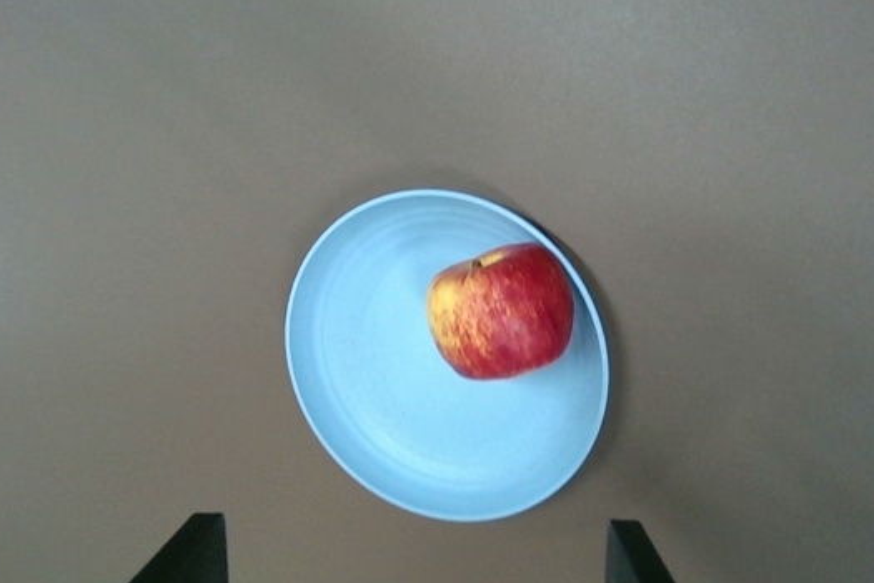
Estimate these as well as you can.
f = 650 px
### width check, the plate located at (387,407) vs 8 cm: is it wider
Yes.

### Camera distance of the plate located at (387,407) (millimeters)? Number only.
412

